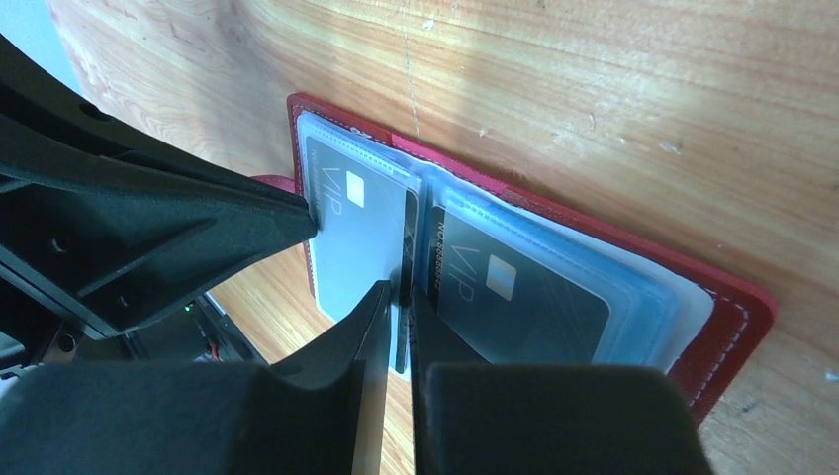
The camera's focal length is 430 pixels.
### Should the gripper move to the right or to the left in order to line up with the card holder at pixel (708, 343)?
Options: left | right
right

### Which side of the image would the dark VIP card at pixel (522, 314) move toward on its way to the card holder at pixel (708, 343), the left or the right?
Options: left | right
right

